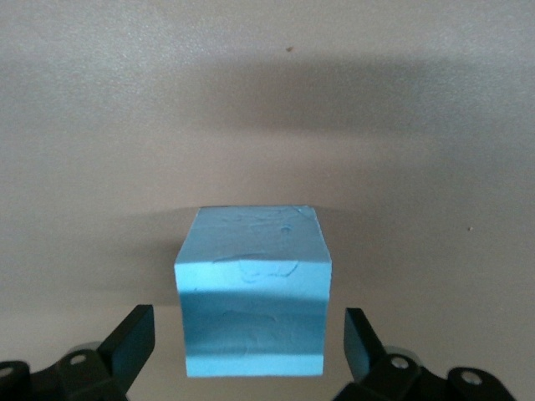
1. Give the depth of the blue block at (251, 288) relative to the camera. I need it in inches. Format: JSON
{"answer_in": 4.7}
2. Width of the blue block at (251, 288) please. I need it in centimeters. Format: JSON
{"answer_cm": 5.6}
